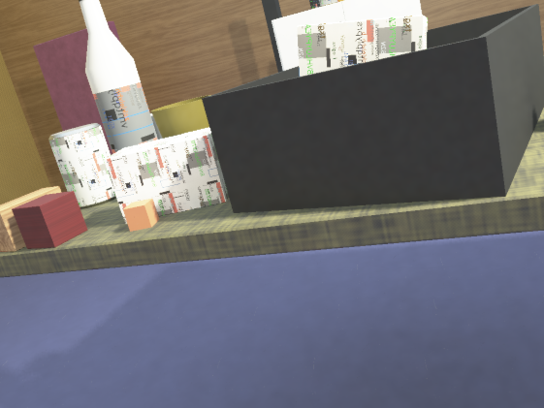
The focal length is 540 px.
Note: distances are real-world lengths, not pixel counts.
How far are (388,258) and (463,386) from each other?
2.447 ft

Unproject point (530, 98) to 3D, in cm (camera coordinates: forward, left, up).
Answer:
(57.1, -27.2, 11.1)

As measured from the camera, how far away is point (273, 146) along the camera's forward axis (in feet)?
1.64

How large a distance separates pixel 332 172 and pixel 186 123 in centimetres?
24.8

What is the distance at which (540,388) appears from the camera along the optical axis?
1103 mm

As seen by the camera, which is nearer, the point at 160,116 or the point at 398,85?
the point at 398,85

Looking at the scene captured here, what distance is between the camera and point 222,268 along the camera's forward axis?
216.4 cm

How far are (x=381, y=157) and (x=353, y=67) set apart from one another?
78 millimetres

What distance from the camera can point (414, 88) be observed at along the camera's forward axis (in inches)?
16.50

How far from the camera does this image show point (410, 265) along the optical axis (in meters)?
1.79

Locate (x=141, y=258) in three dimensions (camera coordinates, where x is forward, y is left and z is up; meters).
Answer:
(0.556, 0.136, -0.056)

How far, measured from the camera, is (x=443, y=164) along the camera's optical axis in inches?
16.89

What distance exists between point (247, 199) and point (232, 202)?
20mm

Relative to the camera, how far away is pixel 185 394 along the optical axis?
138.0cm

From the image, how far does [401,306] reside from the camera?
1.54 m

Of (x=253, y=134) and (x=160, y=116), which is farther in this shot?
(x=160, y=116)

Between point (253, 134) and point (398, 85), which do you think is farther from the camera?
point (253, 134)

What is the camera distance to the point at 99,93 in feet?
2.68

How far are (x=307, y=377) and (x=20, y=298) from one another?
1.65 metres

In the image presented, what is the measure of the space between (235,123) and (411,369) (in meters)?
0.95

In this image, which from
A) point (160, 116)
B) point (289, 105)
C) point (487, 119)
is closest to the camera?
point (487, 119)

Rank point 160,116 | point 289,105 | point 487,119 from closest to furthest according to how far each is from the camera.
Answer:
point 487,119, point 289,105, point 160,116

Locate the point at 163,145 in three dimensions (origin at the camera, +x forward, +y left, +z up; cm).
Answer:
(59.1, 12.0, 6.4)
